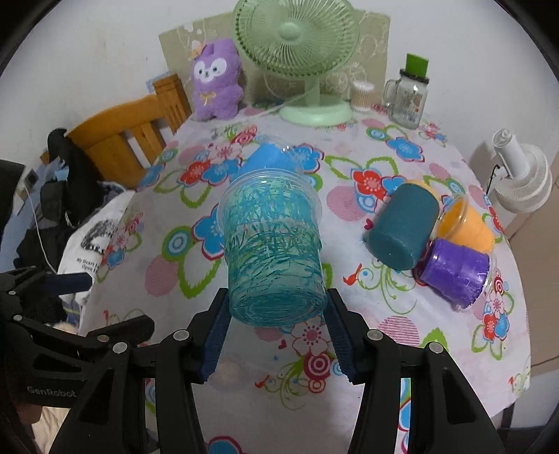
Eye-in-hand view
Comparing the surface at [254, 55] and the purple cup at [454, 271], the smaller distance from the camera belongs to the purple cup at [454, 271].
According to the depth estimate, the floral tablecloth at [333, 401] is 16 centimeters from the camera.
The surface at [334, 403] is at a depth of 16 centimeters.
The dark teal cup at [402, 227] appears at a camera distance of 20 centimeters.
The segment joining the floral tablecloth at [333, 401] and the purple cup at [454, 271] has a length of 18 centimeters.
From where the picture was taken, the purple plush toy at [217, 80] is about 39 centimeters away.
